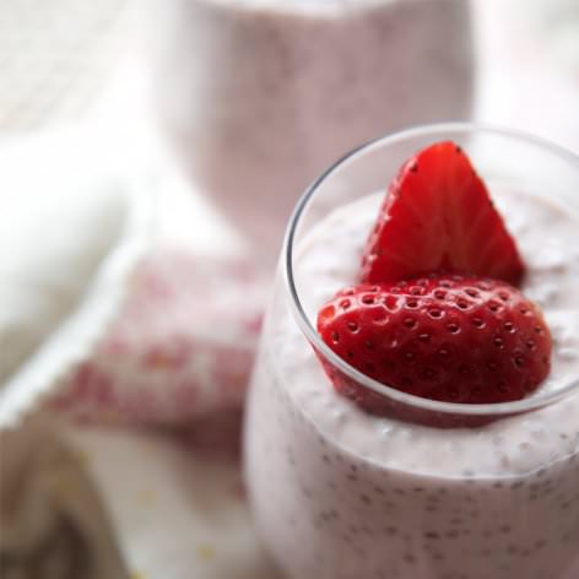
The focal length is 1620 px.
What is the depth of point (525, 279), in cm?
30.2
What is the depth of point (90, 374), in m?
0.359
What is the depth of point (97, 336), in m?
0.354
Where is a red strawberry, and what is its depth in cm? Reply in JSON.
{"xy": [438, 339], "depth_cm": 27.2}
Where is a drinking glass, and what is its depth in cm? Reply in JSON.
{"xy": [418, 507], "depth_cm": 27.8}
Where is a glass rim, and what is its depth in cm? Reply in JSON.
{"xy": [450, 405], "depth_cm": 26.3}
